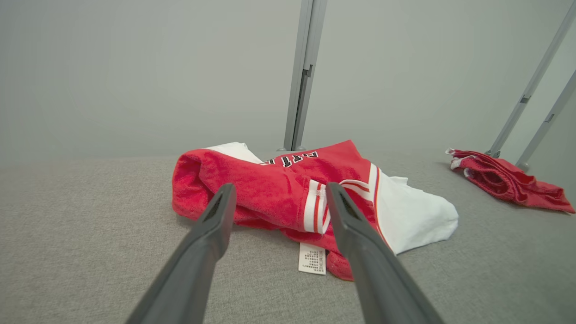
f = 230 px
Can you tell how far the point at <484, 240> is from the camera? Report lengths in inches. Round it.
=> Roughly 11 inches.
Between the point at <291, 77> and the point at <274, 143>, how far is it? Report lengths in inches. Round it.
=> Roughly 8 inches.
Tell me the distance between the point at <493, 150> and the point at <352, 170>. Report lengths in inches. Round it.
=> Roughly 48 inches.
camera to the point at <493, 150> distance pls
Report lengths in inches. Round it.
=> Roughly 43 inches.
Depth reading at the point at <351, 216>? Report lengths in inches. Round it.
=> Roughly 3 inches.
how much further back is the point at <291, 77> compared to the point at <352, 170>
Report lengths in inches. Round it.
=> Roughly 15 inches.
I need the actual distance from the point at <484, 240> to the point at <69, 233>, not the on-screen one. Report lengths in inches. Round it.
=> Roughly 18 inches.
